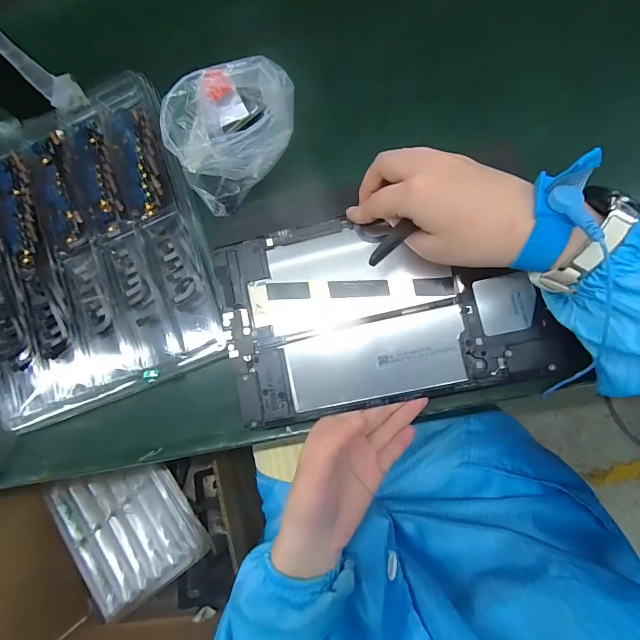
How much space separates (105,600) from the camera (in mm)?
587

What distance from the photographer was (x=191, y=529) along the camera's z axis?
0.56m

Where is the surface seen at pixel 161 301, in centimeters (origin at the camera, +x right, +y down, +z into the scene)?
(-14.2, -1.6, 32.9)

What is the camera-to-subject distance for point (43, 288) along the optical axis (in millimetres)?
335

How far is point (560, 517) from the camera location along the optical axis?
342 millimetres

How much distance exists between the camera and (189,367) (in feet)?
1.01

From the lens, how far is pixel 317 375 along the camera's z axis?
28.5 cm

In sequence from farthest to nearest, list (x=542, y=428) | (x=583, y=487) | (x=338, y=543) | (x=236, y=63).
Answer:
(x=542, y=428) > (x=583, y=487) > (x=236, y=63) > (x=338, y=543)

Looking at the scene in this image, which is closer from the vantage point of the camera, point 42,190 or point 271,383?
point 271,383

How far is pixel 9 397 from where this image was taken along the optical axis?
0.34 meters

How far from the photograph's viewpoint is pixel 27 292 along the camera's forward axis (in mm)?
339

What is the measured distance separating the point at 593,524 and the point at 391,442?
0.762 ft

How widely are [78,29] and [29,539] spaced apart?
72.6 cm

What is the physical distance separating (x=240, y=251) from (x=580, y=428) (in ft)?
3.23

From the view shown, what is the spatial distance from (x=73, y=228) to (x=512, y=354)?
395 millimetres

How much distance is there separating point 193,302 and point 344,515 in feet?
0.69

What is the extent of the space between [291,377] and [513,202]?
0.622 ft

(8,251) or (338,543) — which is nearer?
(338,543)

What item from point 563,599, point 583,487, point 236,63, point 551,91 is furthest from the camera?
point 583,487

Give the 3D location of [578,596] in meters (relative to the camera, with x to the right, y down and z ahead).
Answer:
(0.139, 0.149, 0.198)

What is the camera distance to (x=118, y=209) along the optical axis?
33.9 cm

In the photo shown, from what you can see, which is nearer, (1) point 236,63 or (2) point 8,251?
(1) point 236,63

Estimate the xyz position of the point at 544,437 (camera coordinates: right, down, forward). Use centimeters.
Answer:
(57.8, 30.2, 94.6)
